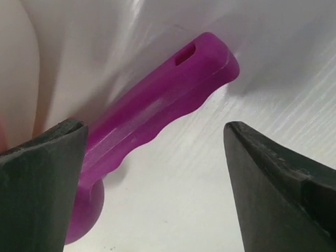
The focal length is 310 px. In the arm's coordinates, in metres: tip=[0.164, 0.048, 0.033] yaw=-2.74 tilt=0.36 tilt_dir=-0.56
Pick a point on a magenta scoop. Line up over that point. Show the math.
Magenta scoop: at (166, 98)
Going straight down, the gripper lands at: (154, 126)
Offset right in the image ≈ 0.005 m
Offset up in the image ≈ 0.016 m
Image right, in the arm's axes = (cos(yaw), sin(yaw)) = (cos(-2.74), sin(-2.74)) = (-0.920, -0.391)
Image up, in the arm's axes = (-sin(yaw), cos(yaw)) = (0.391, -0.920)
Move = offset right × image right + offset up × image up = 0.005 × (-0.920, -0.391) + 0.016 × (0.391, -0.920) = (0.002, -0.017) m
Target = tip + move = (0.164, 0.048) + (0.002, -0.017) = (0.166, 0.031) m
Length of the move = √(0.002² + (-0.017)²) = 0.017 m
Lined up already (within 0.02 m)? 0.017 < 0.02, so yes
